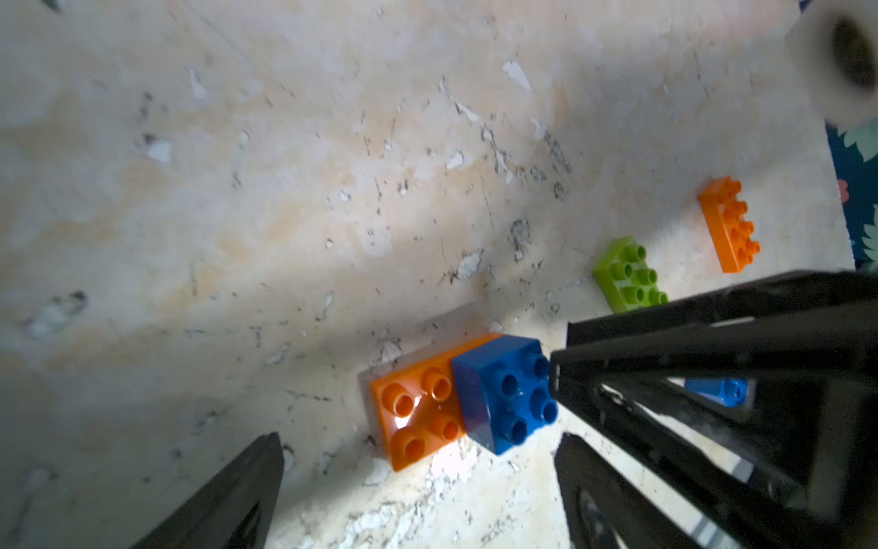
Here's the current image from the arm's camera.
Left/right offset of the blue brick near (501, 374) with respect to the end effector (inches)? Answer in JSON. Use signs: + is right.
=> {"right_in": 1.1}
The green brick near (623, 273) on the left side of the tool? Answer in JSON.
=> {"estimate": false}
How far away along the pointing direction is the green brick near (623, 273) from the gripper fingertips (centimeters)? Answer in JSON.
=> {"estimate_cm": 9.0}
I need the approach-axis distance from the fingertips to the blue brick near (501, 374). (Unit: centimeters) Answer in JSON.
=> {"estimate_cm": 1.9}
